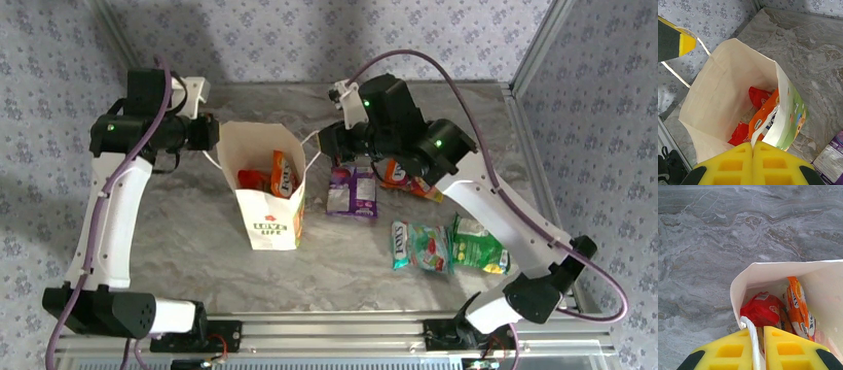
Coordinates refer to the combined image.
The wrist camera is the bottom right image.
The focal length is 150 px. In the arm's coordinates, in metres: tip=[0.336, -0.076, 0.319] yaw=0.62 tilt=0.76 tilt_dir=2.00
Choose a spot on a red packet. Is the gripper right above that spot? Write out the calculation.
Red packet: pixel (761, 310)
Where the gripper would land: (739, 327)
Error right in the image: about 0.036 m
Error up in the image: about 0.032 m
Image right, in the arm's axes = (cos(yaw), sin(yaw)) = (cos(0.62), sin(0.62)) = (0.814, 0.581)
Image up, in the arm's axes = (-sin(yaw), cos(yaw)) = (-0.581, 0.814)
Move = error right * image right + error up * image up = 0.036 * (0.814, 0.581) + 0.032 * (-0.581, 0.814) = (0.011, 0.047) m
New position = tip + move = (0.336, -0.076) + (0.011, 0.047) = (0.347, -0.029) m
Length of the move = sqrt(0.011^2 + 0.047^2) = 0.048 m
Lined up (within 0.02 m)? 0.048 >= 0.02, so no
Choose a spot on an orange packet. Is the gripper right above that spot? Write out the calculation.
Orange packet: pixel (798, 308)
Where the gripper would land: (739, 327)
Error right in the image: about 0.098 m
Error up in the image: about 0.034 m
Image right, in the arm's axes = (cos(yaw), sin(yaw)) = (cos(0.62), sin(0.62)) = (0.814, 0.581)
Image up, in the arm's axes = (-sin(yaw), cos(yaw)) = (-0.581, 0.814)
Move = error right * image right + error up * image up = 0.098 * (0.814, 0.581) + 0.034 * (-0.581, 0.814) = (0.060, 0.085) m
New position = tip + move = (0.336, -0.076) + (0.060, 0.085) = (0.396, 0.009) m
Length of the move = sqrt(0.060^2 + 0.085^2) = 0.104 m
Lined up (within 0.02 m)? 0.104 >= 0.02, so no
